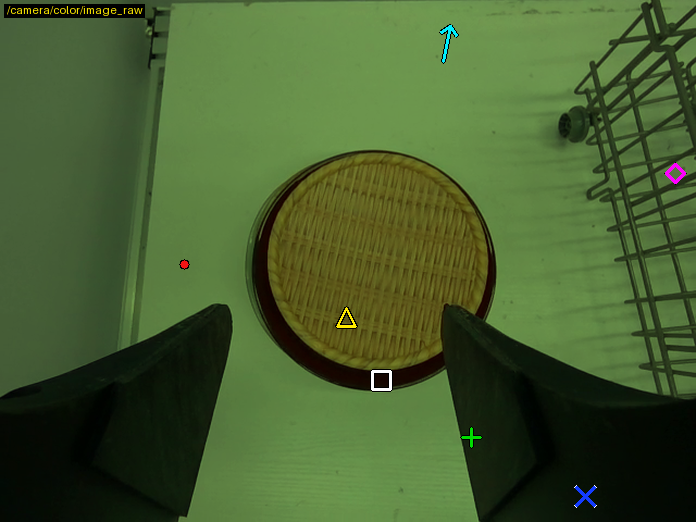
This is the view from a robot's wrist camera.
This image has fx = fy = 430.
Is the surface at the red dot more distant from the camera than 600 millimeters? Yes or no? No
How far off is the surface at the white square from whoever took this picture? Roughly 333 millimeters
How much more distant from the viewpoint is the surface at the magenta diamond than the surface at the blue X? Roughly 360 millimeters
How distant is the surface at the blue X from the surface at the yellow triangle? Roughly 277 millimeters
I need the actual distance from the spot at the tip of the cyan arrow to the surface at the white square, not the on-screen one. Roughly 393 millimeters
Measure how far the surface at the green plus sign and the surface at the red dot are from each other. Roughly 389 millimeters
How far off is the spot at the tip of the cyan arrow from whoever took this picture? Roughly 471 millimeters
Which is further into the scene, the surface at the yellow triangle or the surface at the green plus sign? The surface at the yellow triangle
